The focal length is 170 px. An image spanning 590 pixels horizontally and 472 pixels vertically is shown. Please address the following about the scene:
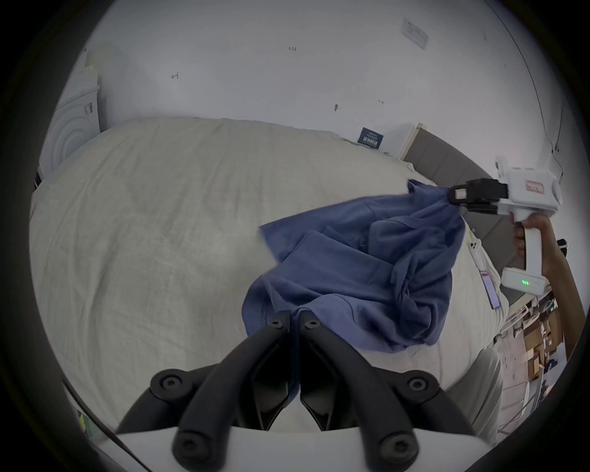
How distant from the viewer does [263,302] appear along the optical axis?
0.615ft

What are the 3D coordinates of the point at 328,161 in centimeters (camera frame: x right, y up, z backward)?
(11.3, 25.4, -55.0)

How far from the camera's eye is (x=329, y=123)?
91.7cm

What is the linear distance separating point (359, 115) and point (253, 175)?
3.100 feet

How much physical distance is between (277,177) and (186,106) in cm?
91.6

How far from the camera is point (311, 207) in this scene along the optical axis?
0.353 meters

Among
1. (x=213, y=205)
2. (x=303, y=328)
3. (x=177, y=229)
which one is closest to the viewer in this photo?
(x=303, y=328)

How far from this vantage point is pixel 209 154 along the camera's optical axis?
40.3 cm

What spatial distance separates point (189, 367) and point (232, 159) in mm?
442

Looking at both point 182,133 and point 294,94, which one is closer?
point 182,133

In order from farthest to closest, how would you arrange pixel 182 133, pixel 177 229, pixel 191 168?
1. pixel 182 133
2. pixel 191 168
3. pixel 177 229

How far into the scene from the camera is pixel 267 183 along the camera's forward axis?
370mm

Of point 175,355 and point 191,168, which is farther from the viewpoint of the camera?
point 191,168

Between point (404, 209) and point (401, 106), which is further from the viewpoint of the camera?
point (401, 106)

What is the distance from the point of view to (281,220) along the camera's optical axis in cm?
28.8

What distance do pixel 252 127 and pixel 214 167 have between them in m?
0.435

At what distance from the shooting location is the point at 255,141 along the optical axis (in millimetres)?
533

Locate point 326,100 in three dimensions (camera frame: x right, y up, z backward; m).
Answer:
(0.180, 0.795, -0.805)

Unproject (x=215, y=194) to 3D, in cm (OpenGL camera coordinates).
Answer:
(-15.3, 8.1, -30.6)

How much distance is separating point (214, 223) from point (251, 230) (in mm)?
63

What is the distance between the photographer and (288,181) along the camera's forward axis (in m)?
0.396

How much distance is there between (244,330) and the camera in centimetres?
17.5

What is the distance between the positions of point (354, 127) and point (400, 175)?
1.625ft
